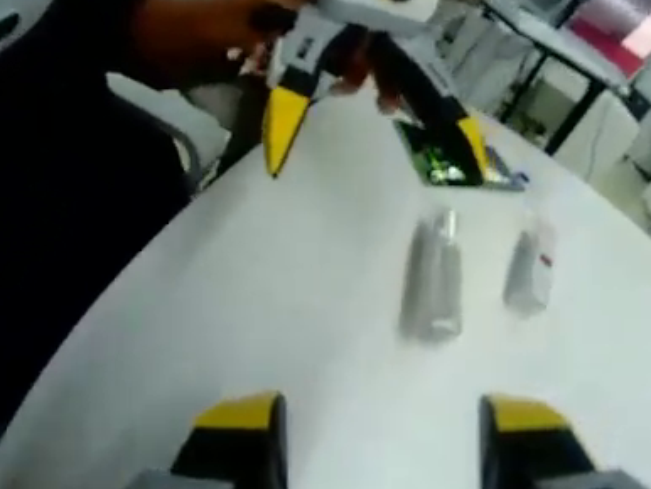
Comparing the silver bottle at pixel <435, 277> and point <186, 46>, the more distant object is point <186, 46>.
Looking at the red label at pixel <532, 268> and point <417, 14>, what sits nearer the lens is point <417, 14>.
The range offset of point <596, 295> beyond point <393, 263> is 6 cm.
